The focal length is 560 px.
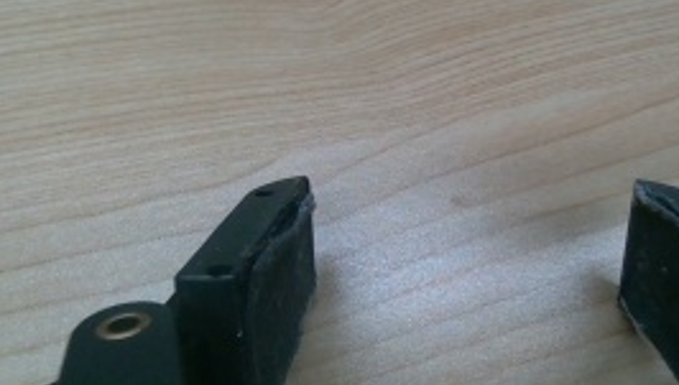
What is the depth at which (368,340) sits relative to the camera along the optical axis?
4.09 inches

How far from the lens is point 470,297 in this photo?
0.345 ft

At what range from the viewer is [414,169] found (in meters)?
0.12

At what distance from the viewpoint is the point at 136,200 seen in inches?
4.94

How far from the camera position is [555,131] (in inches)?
4.77

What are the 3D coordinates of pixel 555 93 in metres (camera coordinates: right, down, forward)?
(0.052, -0.024, 0.126)

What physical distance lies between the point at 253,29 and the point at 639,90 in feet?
0.32

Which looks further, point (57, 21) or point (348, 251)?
point (57, 21)

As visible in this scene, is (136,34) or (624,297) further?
(136,34)

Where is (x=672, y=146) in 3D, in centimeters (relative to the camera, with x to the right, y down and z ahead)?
(7.5, -1.0, 11.6)

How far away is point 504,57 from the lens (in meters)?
0.13

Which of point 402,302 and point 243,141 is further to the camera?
point 243,141

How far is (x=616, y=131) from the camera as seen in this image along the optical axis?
0.391 ft

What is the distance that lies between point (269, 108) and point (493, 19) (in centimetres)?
6.2

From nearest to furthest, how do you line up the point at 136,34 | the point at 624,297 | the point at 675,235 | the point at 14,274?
the point at 675,235, the point at 624,297, the point at 14,274, the point at 136,34

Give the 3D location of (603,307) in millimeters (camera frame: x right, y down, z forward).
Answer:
(51, 22, 101)

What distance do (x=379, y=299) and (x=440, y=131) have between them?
0.137ft

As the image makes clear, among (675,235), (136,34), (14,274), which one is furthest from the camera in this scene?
(136,34)

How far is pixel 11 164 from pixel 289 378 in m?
0.08

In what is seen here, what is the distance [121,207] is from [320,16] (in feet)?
0.22

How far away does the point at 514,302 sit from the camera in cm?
10.3

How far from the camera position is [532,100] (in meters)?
0.13

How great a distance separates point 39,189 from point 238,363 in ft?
0.27
